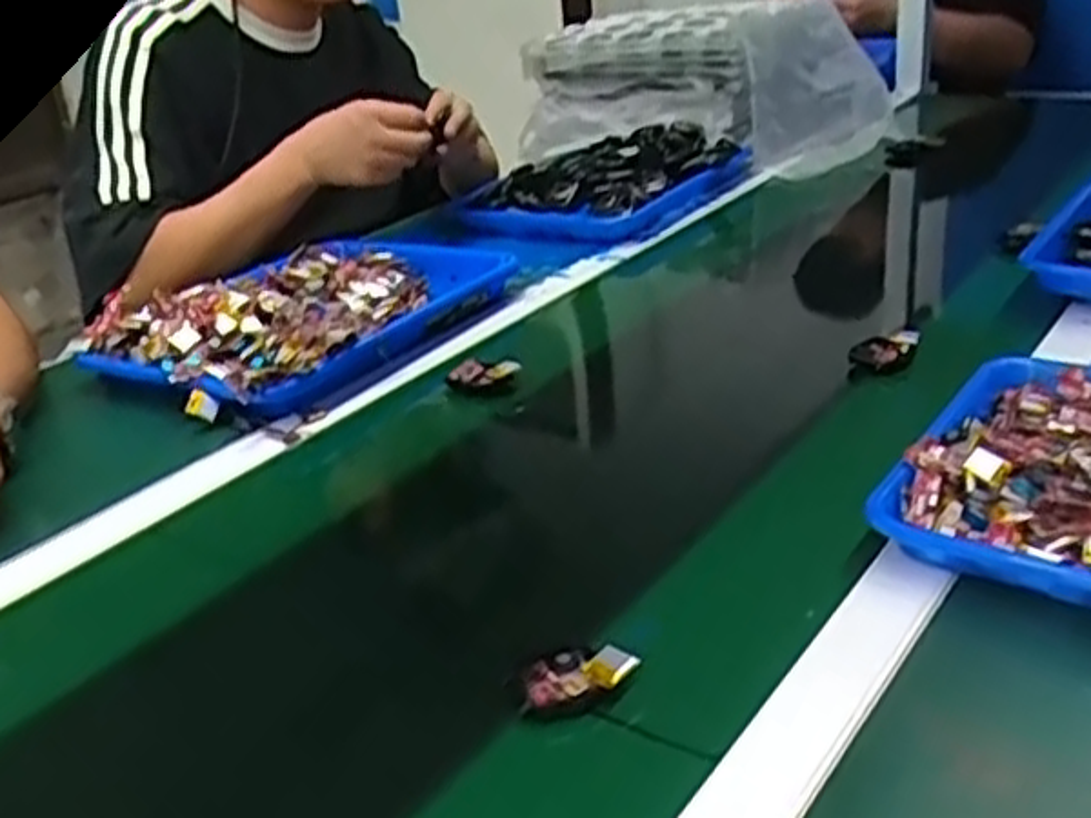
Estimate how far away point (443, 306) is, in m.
0.94
